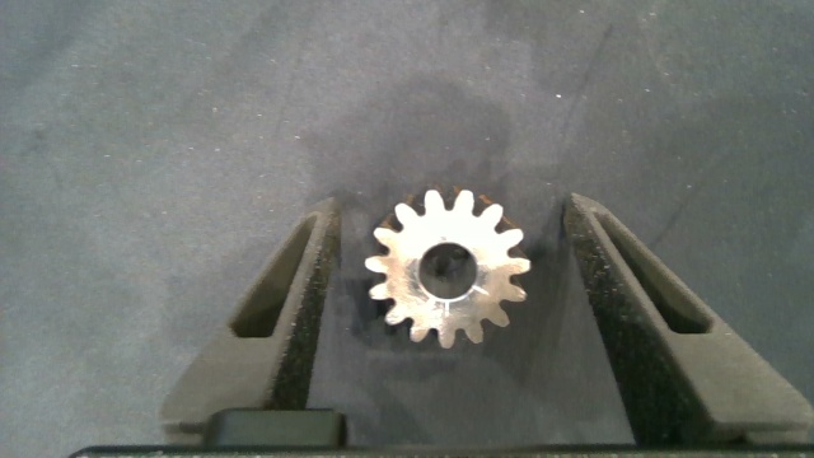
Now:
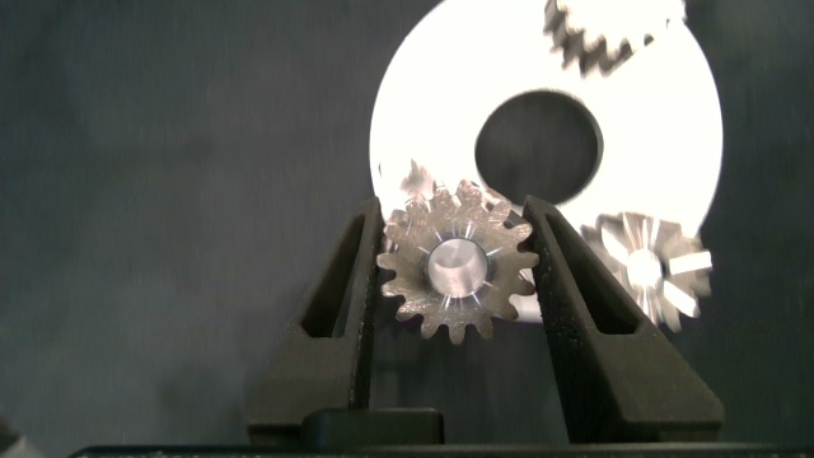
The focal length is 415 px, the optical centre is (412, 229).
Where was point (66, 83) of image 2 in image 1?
out of view
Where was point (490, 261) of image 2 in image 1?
moved
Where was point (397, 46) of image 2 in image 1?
out of view
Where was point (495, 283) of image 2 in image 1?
moved
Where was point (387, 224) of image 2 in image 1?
moved
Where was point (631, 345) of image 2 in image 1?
on the gripper
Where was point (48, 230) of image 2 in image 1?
out of view
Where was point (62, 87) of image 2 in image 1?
out of view
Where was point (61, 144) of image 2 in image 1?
out of view
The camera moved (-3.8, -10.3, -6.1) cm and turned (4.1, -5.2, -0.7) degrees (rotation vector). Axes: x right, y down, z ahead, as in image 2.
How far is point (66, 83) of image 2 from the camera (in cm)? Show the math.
Match in image 1: out of view, so can't triangulate
Estimated depth: about 19.9 cm
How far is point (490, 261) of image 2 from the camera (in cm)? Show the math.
Match in image 1: it moved, so can't triangulate
Estimated depth: about 10.2 cm
